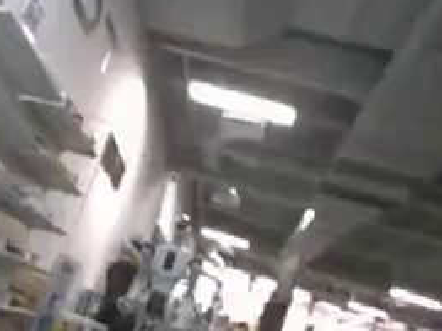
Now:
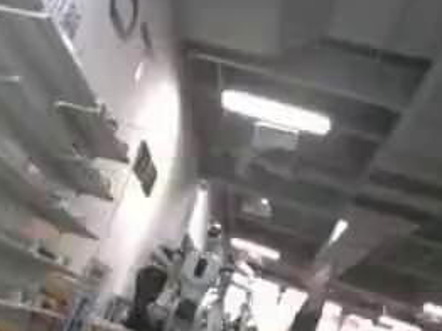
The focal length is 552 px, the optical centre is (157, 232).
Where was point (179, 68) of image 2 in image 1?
[145, 60]
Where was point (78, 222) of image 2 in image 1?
[45, 217]
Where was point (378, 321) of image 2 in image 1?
[346, 307]
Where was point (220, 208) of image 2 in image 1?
[189, 200]
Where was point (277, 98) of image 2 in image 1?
[243, 90]
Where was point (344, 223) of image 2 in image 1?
[312, 212]
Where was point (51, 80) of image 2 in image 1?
[13, 74]
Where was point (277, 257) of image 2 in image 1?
[247, 246]
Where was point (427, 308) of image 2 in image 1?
[393, 292]
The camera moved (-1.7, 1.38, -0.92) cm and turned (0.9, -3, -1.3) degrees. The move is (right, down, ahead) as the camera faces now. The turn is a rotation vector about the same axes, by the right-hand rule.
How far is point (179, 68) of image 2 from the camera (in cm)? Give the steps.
Same point in image 1: (145, 60)
Lens distortion: small
Without the rotation = (145, 60) rotated by (-0.9, 3, 1.3) degrees = (178, 69)
Parallax in x = 178 - 179 = -1 px, too small to triangulate
Estimated depth ≈ 607.9 cm
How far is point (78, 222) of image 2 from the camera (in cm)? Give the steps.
Same point in image 1: (45, 217)
Lens distortion: small
Without the rotation = (45, 217) rotated by (-0.9, 3, 1.3) degrees = (75, 224)
Parallax in x = 75 - 78 = -3 px, too small to triangulate
Estimated depth ≈ 369.6 cm
